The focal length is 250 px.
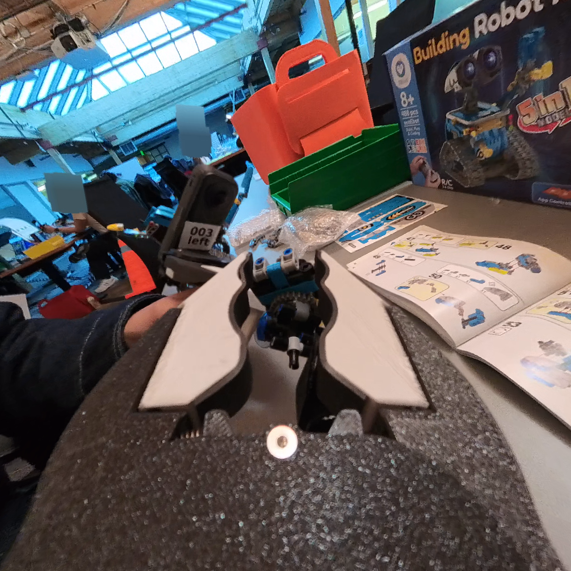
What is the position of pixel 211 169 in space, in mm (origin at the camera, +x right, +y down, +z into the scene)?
(-67, -105, 226)

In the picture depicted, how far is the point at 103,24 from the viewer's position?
3.56m

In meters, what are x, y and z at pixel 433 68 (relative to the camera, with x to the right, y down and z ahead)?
(0.195, -0.289, 0.330)

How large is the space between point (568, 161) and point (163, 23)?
697.2 cm

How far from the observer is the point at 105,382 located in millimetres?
68

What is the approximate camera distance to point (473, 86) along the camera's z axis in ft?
0.98

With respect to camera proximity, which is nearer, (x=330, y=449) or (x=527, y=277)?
(x=330, y=449)

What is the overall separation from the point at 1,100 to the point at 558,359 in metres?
7.65

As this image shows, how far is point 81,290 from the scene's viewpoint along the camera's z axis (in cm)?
273.6

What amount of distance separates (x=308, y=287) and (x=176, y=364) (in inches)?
3.35

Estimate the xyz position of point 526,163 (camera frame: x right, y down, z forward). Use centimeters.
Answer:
(28.1, -14.4, 29.6)

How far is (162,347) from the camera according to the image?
7.8cm

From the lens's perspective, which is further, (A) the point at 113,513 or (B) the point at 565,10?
(B) the point at 565,10

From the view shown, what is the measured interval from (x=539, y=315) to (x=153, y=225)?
0.50 m

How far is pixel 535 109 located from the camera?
258 mm

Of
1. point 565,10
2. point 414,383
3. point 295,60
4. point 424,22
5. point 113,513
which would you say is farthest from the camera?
point 424,22

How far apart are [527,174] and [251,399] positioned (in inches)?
15.99

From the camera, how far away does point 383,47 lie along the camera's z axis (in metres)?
1.12

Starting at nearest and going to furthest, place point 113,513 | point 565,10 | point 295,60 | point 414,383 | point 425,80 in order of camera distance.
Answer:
point 113,513, point 414,383, point 565,10, point 425,80, point 295,60

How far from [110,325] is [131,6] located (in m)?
5.58

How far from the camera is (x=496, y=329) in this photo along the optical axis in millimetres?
206

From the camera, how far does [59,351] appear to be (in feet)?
0.98

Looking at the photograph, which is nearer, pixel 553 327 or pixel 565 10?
pixel 553 327
